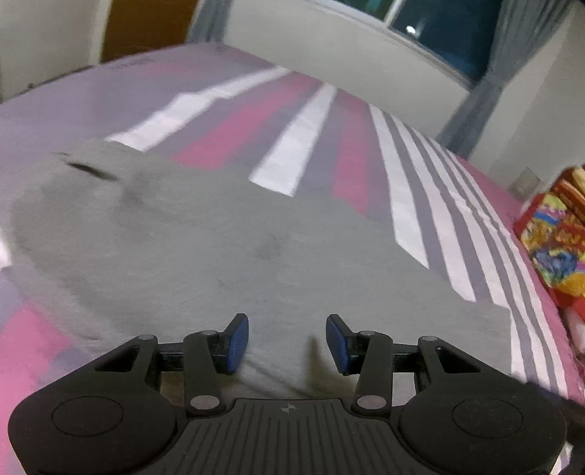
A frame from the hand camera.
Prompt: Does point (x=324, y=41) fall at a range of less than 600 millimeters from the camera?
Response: No.

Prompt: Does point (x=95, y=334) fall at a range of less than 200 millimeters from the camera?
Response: Yes.

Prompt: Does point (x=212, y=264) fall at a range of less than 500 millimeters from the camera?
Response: Yes.

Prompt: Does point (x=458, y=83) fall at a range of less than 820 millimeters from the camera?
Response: No.

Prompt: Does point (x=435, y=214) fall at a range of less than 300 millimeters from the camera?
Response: No.

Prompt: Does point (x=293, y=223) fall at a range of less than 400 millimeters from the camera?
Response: Yes.

